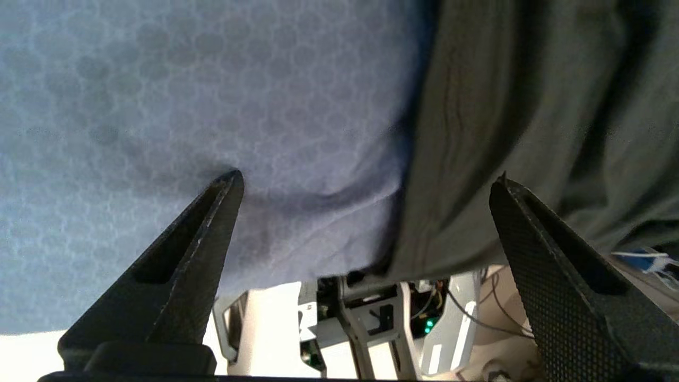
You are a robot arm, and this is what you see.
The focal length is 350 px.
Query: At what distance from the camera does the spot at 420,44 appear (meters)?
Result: 0.114 m
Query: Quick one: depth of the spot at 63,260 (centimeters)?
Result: 11.2 cm
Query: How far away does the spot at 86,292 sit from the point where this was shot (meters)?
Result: 0.123 m
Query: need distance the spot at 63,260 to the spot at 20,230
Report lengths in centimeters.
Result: 1.6 cm
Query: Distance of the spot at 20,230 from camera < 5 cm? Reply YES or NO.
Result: NO
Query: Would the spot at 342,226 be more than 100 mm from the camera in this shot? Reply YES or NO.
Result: YES
